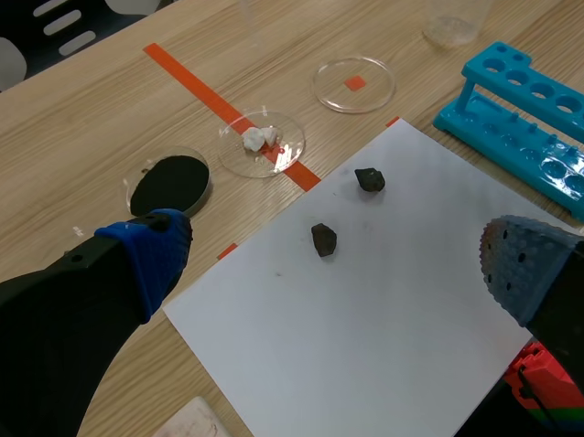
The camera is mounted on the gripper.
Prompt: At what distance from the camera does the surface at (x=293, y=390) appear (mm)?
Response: 280 mm.

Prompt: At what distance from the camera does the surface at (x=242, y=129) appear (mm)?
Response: 422 mm.

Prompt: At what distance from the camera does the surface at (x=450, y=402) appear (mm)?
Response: 266 mm.

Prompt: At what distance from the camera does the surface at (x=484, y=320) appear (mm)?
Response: 295 mm.

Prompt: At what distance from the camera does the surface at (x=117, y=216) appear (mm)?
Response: 376 mm.

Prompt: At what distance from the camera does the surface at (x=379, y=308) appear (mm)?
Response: 307 mm.

